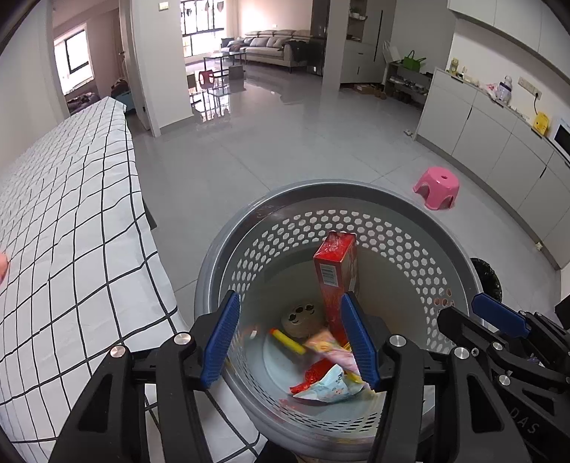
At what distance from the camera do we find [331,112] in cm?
222.0

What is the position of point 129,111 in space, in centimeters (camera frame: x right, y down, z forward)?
(-231.8, -180.6, 248.2)

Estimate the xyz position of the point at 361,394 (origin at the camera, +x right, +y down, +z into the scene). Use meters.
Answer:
(0.109, 0.233, 0.255)

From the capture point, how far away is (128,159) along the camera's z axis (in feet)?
0.819

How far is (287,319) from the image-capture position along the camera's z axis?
369 millimetres

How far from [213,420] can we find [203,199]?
51.23 inches

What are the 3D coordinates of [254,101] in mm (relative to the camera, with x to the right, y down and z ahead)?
(-361, -1530, 2379)

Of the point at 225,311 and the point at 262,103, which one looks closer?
the point at 225,311

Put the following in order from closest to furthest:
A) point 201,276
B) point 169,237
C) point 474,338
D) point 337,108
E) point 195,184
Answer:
point 474,338
point 201,276
point 169,237
point 195,184
point 337,108

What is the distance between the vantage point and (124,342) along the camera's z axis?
10.6 cm

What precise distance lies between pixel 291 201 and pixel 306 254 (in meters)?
0.093

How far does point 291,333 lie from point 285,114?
2.221m

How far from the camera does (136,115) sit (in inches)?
93.26

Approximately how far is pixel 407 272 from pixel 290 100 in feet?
8.833

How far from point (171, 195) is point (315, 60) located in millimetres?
3708

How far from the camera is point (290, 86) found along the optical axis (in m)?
2.872

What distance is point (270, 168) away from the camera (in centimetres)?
148.1

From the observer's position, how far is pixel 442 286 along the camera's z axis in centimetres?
21.3

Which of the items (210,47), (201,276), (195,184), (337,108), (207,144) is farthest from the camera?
(210,47)

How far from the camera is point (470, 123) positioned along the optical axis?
1.343 metres

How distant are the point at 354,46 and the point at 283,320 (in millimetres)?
3598

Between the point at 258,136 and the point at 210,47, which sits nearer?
the point at 258,136

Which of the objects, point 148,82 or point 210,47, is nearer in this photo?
point 148,82
